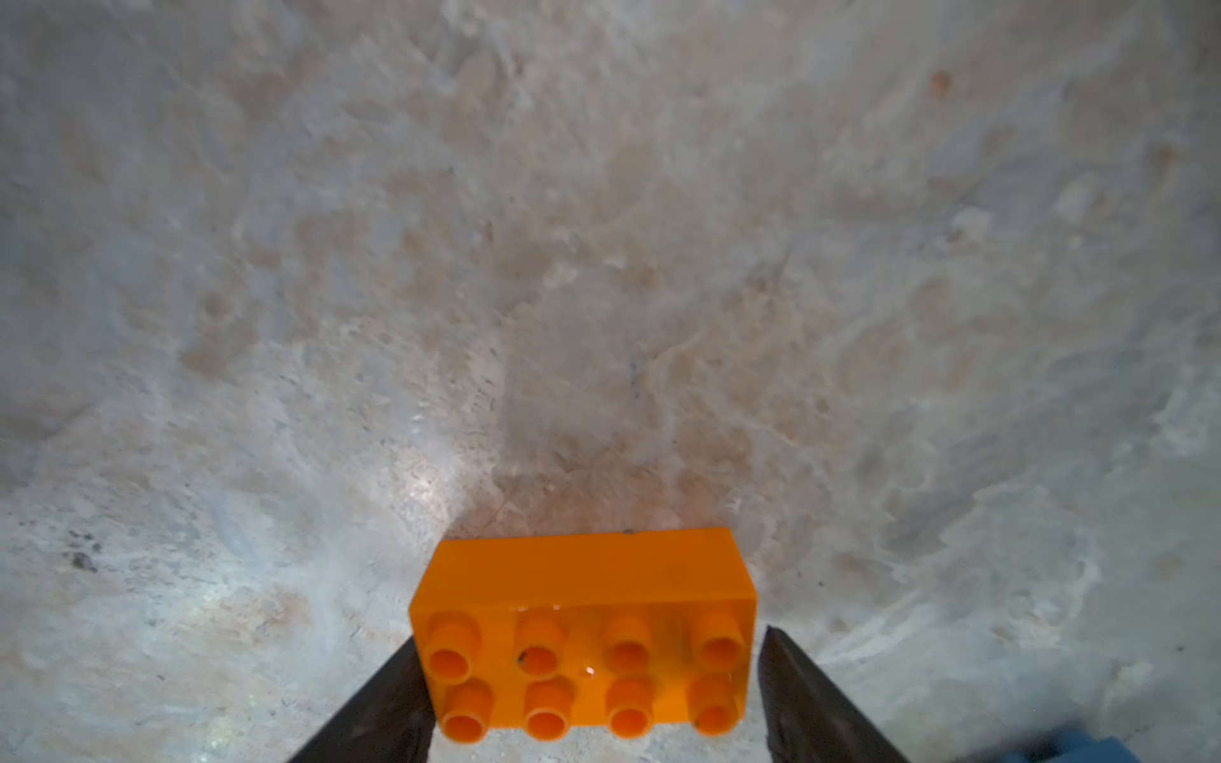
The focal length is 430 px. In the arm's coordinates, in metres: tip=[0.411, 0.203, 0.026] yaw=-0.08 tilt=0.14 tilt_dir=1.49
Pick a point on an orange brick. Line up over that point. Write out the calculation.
Orange brick: pixel (581, 635)
Where the gripper would land: (594, 648)
Error right in the picture ≈ -0.002 m
Error up in the picture ≈ 0.015 m
Picture right, in the arm's axes = (cos(yaw), sin(yaw)) = (cos(-0.08), sin(-0.08)) = (0.997, -0.080)
Picture up, in the arm's axes = (-sin(yaw), cos(yaw)) = (0.080, 0.997)
Move = error right × picture right + error up × picture up = -0.002 × (0.997, -0.080) + 0.015 × (0.080, 0.997) = (-0.001, 0.015) m
New position = tip + move = (0.411, 0.203) + (-0.001, 0.015) = (0.410, 0.218) m
Distance to move = √((-0.001)² + 0.015²) = 0.015 m
Already lined up (within 0.02 m)? 0.015 < 0.02, so yes
